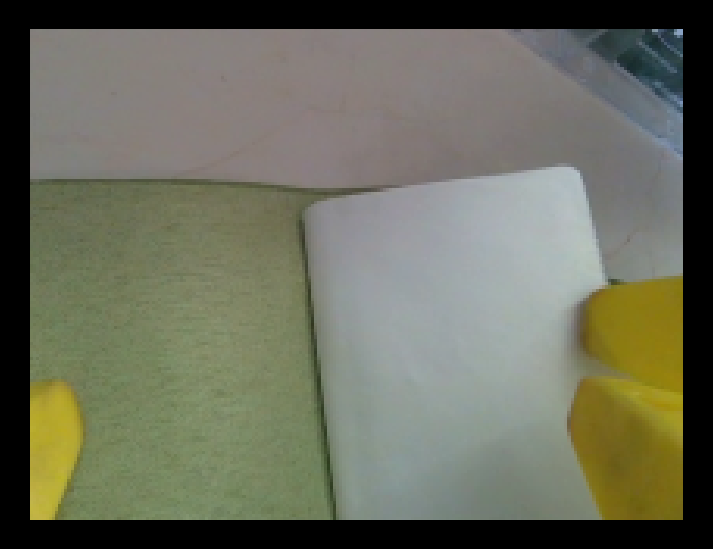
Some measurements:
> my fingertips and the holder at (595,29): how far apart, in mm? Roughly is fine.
Around 197 mm, I'd say.
